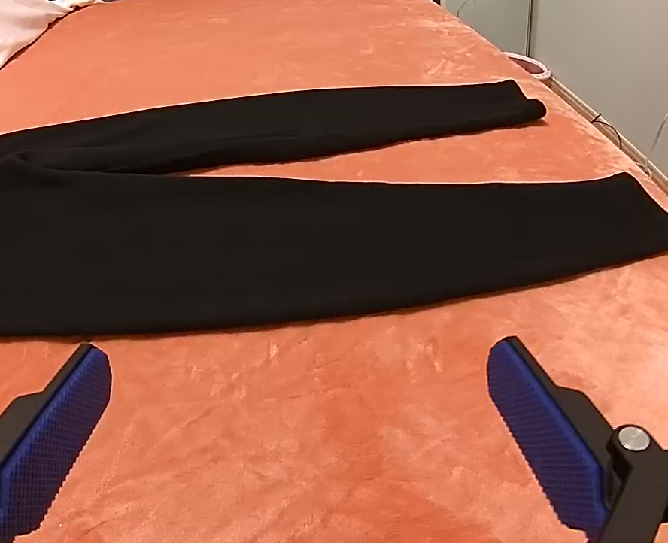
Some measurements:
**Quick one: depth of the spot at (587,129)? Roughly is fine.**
57 centimeters

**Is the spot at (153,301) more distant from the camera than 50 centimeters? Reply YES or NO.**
NO

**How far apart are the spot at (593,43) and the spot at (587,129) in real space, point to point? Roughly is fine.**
126 centimeters

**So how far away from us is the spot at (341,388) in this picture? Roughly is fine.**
29 centimeters

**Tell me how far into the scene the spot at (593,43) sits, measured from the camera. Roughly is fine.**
143 centimeters

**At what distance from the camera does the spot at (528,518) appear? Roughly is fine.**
22 centimeters

